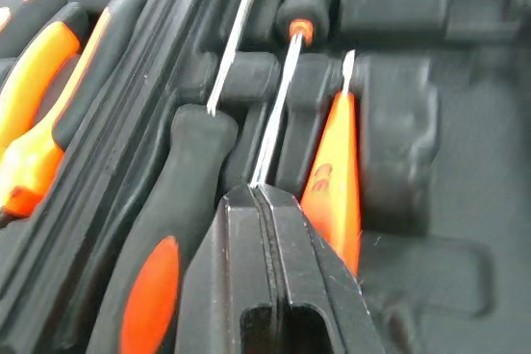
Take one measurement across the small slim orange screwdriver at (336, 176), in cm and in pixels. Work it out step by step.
True size ≈ 1.3 cm
Edges: (308, 178), (358, 176)
Size in pixels = √((358 − 308)² + (178 − 176)²) = 50 px
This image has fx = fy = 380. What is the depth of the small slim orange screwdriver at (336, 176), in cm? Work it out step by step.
Distance = focal length × true size ÷ size in pixels = 380 × 1.3 ÷ 50 = 9.9 cm
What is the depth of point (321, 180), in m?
0.104
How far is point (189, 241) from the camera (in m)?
0.100
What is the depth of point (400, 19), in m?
0.135
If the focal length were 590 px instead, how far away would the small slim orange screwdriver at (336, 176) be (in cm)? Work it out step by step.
Distance = focal length × true size ÷ size in pixels = 590 × 1.3 ÷ 50 = 15.3 cm
